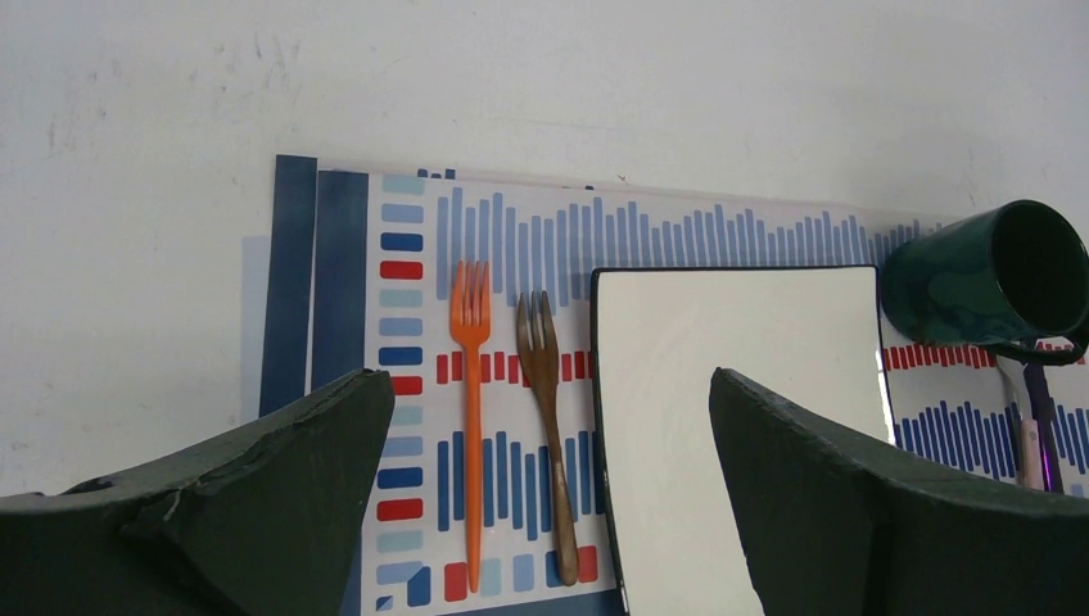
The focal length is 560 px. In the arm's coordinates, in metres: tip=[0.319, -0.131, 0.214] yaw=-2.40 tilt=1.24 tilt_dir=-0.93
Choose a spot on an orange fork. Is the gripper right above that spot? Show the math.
Orange fork: pixel (470, 410)
Spot straight below the gripper: (458, 450)
Offset right in the image ≈ 0.005 m
Offset up in the image ≈ 0.022 m
Image right, in the arm's axes = (cos(yaw), sin(yaw)) = (cos(-2.40), sin(-2.40)) = (-0.737, -0.675)
Image up, in the arm's axes = (-sin(yaw), cos(yaw)) = (0.675, -0.737)
Move = offset right · image right + offset up · image up = 0.005 · (-0.737, -0.675) + 0.022 · (0.675, -0.737) = (0.011, -0.020) m
New position = tip + move = (0.319, -0.131) + (0.011, -0.020) = (0.330, -0.151) m
Length of the move = √(0.011² + (-0.020)²) = 0.023 m
Lined up (within 0.02 m)? 0.023 ≥ 0.02, so no
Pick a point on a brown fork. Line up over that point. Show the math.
Brown fork: pixel (552, 425)
Spot straight below the gripper: (458, 450)
Offset right in the image ≈ 0.054 m
Offset up in the image ≈ 0.016 m
Image right, in the arm's axes = (cos(yaw), sin(yaw)) = (cos(-2.40), sin(-2.40)) = (-0.737, -0.675)
Image up, in the arm's axes = (-sin(yaw), cos(yaw)) = (0.675, -0.737)
Move = offset right · image right + offset up · image up = 0.054 · (-0.737, -0.675) + 0.016 · (0.675, -0.737) = (-0.029, -0.048) m
New position = tip + move = (0.319, -0.131) + (-0.029, -0.048) = (0.290, -0.179) m
Length of the move = √((-0.029)² + (-0.048)²) = 0.056 m
Lined up before moving (within 0.02 m)? 0.056 ≥ 0.02, so no
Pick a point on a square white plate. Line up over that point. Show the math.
Square white plate: pixel (735, 321)
Spot straight below the gripper: (458, 450)
Offset right in the image ≈ 0.173 m
Offset up in the image ≈ 0.087 m
Image right, in the arm's axes = (cos(yaw), sin(yaw)) = (cos(-2.40), sin(-2.40)) = (-0.737, -0.675)
Image up, in the arm's axes = (-sin(yaw), cos(yaw)) = (0.675, -0.737)
Move = offset right · image right + offset up · image up = 0.173 · (-0.737, -0.675) + 0.087 · (0.675, -0.737) = (-0.069, -0.181) m
New position = tip + move = (0.319, -0.131) + (-0.069, -0.181) = (0.250, -0.312) m
Length of the move = √((-0.069)² + (-0.181)²) = 0.194 m
Lined up before moving (within 0.02 m)? 0.194 ≥ 0.02, so no
